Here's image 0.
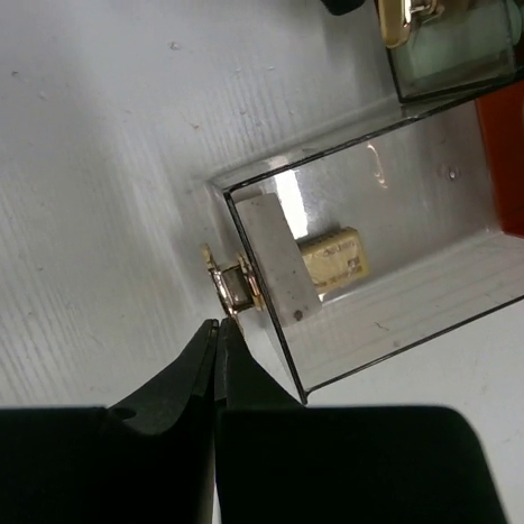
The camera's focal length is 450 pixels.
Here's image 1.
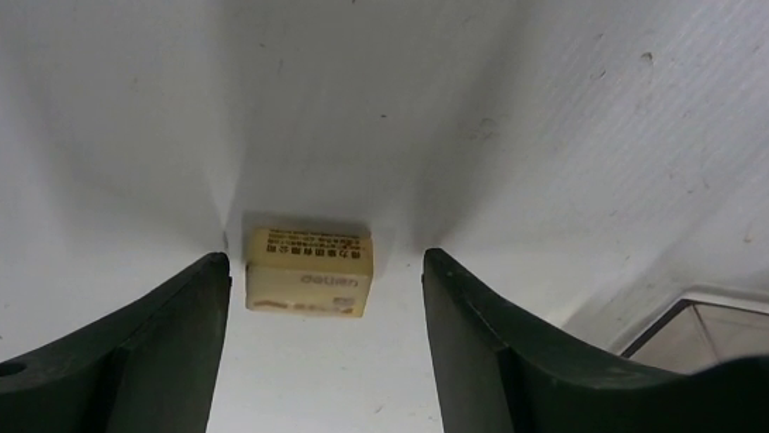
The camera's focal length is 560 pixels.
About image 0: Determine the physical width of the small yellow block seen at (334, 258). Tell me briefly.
It measures about 1.1 inches.
